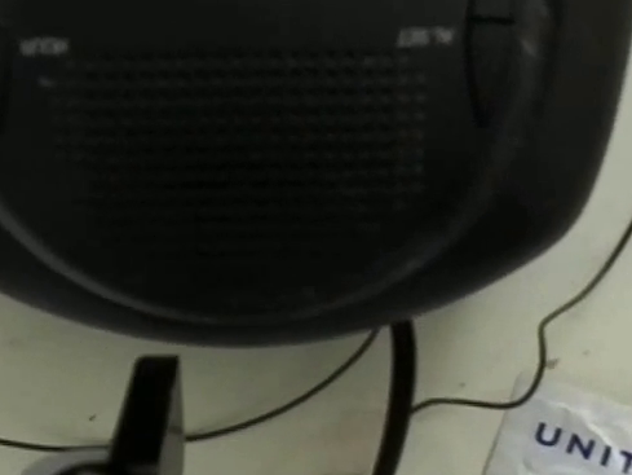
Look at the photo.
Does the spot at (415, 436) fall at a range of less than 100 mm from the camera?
No.
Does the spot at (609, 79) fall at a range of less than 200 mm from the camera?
Yes.
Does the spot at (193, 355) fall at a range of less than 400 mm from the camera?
Yes.
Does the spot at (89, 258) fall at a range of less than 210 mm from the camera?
Yes.
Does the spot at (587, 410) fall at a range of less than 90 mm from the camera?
No.
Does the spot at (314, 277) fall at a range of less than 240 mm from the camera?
Yes.
